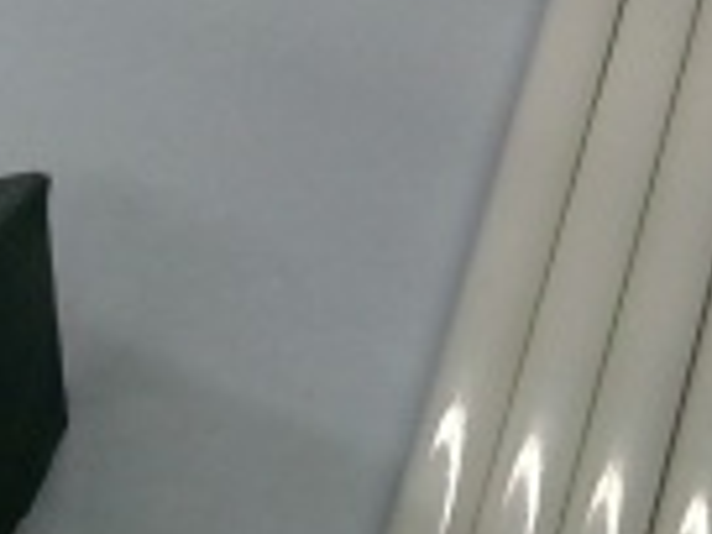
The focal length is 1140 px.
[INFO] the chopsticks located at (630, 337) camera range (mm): 102
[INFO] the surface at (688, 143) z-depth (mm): 108
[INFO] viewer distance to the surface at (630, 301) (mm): 103
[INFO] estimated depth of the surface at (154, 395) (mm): 106
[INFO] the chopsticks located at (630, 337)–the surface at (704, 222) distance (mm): 13
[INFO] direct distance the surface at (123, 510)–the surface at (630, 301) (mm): 49
